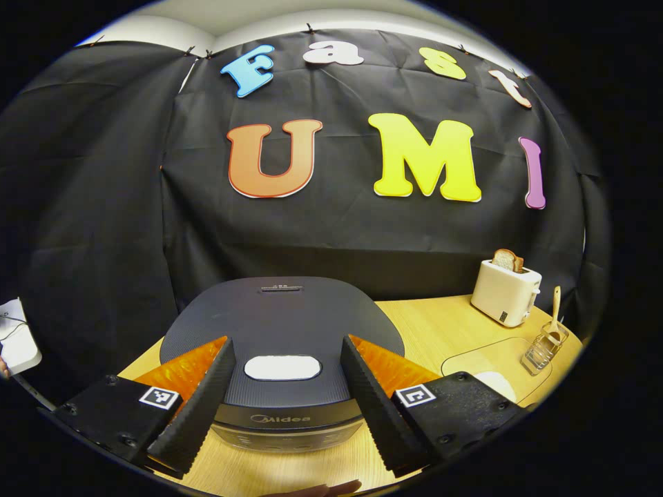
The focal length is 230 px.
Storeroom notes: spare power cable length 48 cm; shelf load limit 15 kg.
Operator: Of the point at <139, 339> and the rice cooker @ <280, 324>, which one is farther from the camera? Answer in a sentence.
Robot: Of the rice cooker @ <280, 324> and the point at <139, 339>, the more distant from the viewpoint is the point at <139, 339>.
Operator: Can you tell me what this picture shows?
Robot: A fisheye view from a two-fingered gripper shows a dark Midea appliance and a toaster holding bread on a light wooden table, with colourful letters on a black cloth backdrop behind.
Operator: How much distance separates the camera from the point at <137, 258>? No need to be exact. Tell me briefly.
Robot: The scene depth at the point at <137, 258> is 49cm.
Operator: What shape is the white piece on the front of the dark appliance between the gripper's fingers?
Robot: It is a wide oval with rounded ends.
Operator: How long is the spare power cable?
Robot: The spare power cable is 48 cm long.
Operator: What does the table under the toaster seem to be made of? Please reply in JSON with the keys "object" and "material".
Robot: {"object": "table", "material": "wood"}
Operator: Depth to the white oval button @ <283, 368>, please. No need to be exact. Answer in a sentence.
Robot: In camera coordinates, the white oval button @ <283, 368> has a depth of 13cm.
